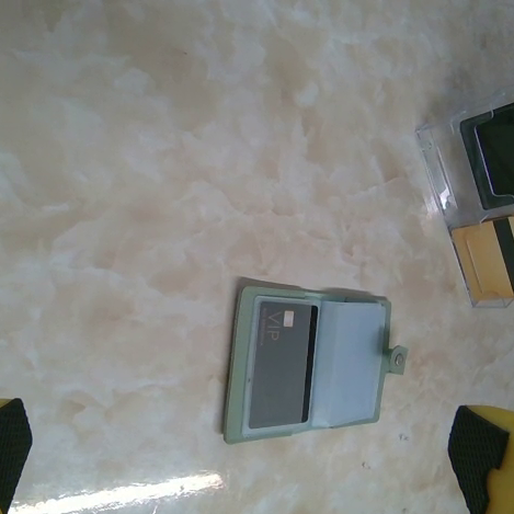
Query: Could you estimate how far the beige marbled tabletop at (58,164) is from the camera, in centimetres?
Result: 22.6
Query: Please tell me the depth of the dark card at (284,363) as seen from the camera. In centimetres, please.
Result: 30.1
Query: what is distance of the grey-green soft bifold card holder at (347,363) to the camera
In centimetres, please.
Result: 33.3
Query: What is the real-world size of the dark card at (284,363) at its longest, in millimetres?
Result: 86
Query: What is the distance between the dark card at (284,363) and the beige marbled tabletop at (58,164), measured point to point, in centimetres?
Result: 19.1
